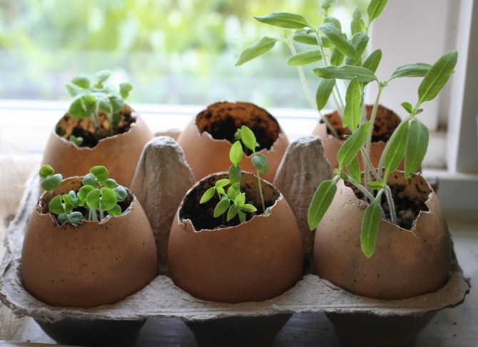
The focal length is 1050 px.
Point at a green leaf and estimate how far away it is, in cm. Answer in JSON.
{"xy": [371, 226], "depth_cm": 32.4}
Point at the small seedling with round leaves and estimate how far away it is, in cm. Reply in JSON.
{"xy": [85, 197], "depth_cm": 34.2}
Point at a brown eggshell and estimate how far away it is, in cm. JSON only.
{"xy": [392, 247], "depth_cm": 34.1}
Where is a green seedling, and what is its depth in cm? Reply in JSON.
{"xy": [235, 174], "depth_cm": 34.5}
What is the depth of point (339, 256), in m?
0.35
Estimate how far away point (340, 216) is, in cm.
35.0
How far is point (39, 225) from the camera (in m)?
0.34
